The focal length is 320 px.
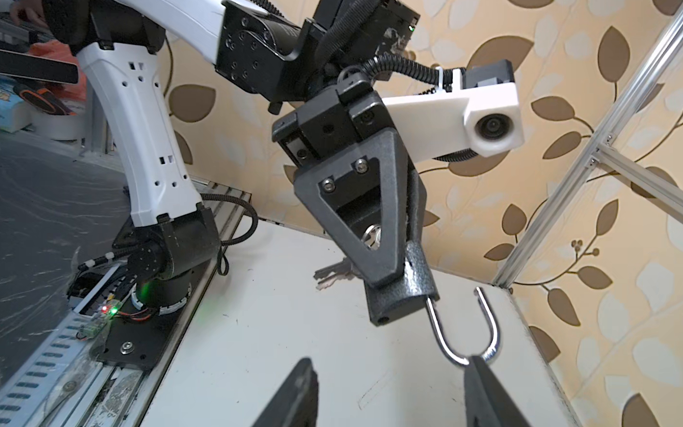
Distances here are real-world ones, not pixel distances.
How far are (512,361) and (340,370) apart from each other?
1.281ft

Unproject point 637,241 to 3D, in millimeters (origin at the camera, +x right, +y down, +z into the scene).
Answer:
(597, 54, 572)

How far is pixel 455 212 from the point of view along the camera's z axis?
81.8 cm

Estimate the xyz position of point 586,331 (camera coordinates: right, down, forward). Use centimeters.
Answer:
(52.6, 23.8, 63.7)

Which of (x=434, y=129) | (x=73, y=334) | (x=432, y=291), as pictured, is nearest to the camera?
(x=432, y=291)

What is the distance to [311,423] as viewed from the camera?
86mm

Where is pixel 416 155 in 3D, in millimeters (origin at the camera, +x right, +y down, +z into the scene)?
(53, -38, 217)

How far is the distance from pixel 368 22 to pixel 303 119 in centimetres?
9.9

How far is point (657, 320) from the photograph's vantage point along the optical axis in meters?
0.512

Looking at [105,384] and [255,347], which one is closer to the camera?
[105,384]

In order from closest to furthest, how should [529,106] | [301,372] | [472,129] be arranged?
[301,372], [472,129], [529,106]

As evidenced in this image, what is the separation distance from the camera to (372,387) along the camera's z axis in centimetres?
52.3

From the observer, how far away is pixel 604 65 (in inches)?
24.37

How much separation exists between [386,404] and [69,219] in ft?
1.851

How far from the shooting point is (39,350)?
0.438 metres

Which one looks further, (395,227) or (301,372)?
(395,227)

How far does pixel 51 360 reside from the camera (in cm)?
43.3

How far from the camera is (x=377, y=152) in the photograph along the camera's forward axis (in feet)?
0.572

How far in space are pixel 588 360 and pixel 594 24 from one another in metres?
0.660

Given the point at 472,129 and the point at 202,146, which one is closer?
the point at 472,129

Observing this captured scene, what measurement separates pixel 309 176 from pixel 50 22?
0.369 m

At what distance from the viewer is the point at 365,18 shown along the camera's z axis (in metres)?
0.222

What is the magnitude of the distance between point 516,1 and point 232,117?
619 millimetres
